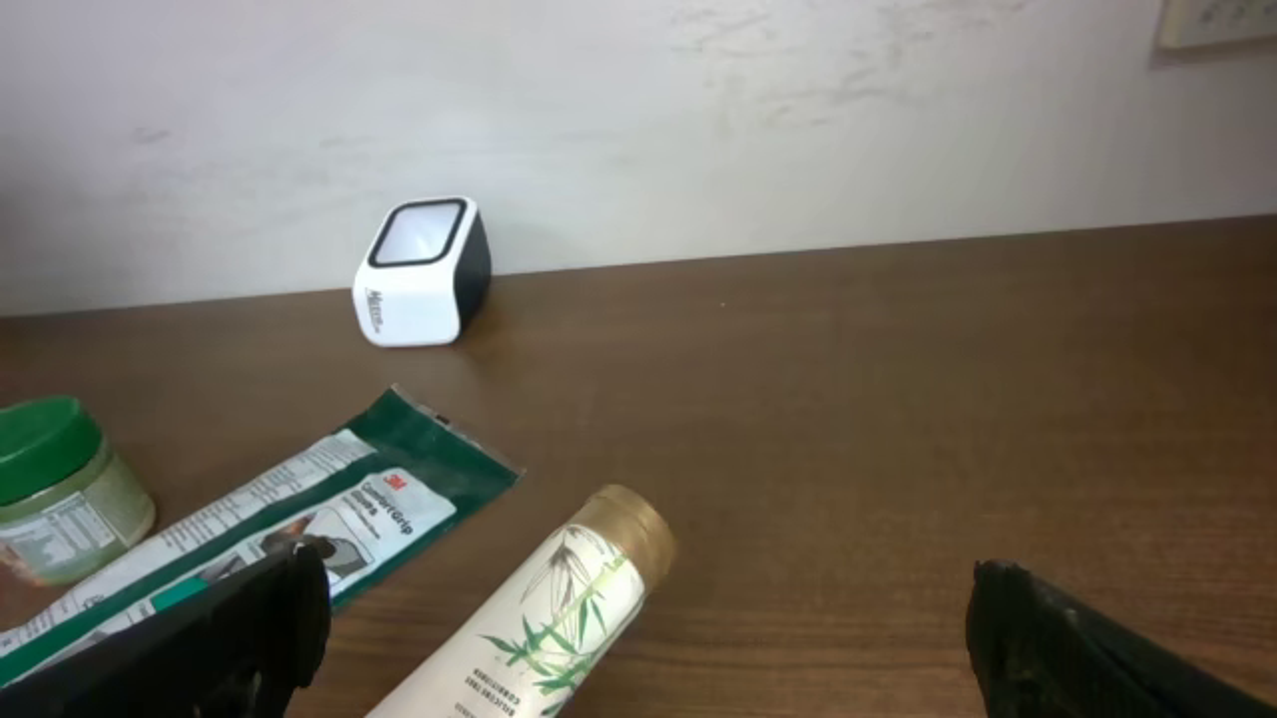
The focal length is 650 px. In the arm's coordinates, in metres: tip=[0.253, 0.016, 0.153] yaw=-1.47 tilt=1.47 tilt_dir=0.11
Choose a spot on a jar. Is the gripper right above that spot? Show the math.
Jar: pixel (60, 489)
Going straight down, the gripper lands: below the image
Offset right in the image ≈ -0.316 m
Offset up in the image ≈ 0.188 m
Image right, in the arm's axes = (cos(yaw), sin(yaw)) = (cos(-1.47), sin(-1.47)) = (0.101, -0.995)
Image up, in the arm's axes = (-sin(yaw), cos(yaw)) = (0.995, 0.101)
Move = offset right × image right + offset up × image up = -0.316 × (0.101, -0.995) + 0.188 × (0.995, 0.101) = (0.155, 0.333) m
New position = tip + move = (0.253, 0.016) + (0.155, 0.333) = (0.408, 0.349) m
Length of the move = √(0.155² + 0.333²) = 0.367 m
Lined up (within 0.02 m)? 0.367 ≥ 0.02, so no
